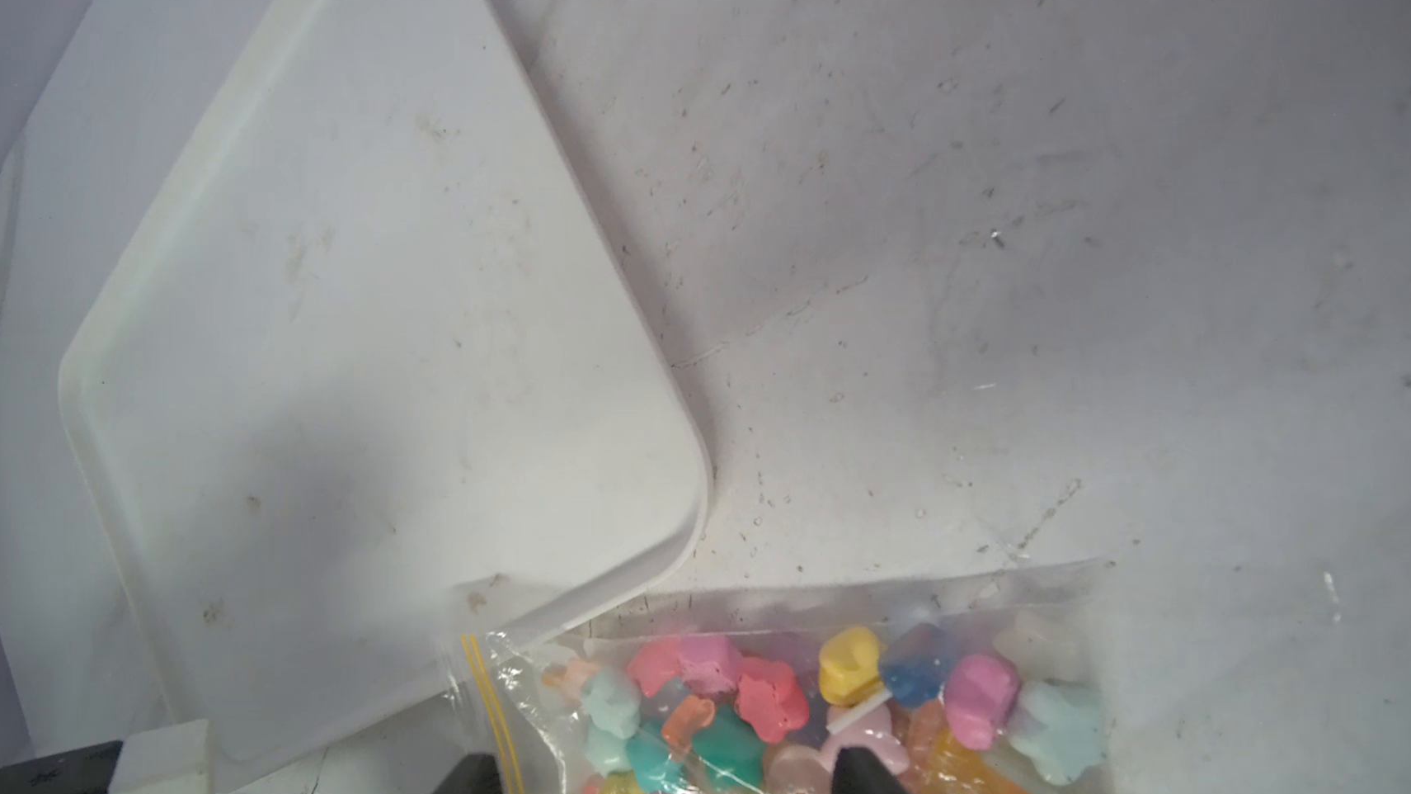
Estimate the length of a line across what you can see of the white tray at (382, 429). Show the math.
Physical size ~ 26.5 cm
Opposite edges: (210, 107), (464, 630)
Size in pixels = sqrt((464 - 210)**2 + (630 - 107)**2) = 581 px
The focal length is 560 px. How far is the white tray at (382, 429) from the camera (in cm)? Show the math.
Depth = focal length * physical size / size in pixels = 560 * 26.5 / 581 = 25.5 cm
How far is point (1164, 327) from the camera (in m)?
0.136
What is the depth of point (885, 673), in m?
0.160
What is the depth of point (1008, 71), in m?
0.144
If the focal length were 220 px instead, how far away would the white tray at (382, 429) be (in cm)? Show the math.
Depth = focal length * physical size / size in pixels = 220 * 26.5 / 581 = 10.0 cm
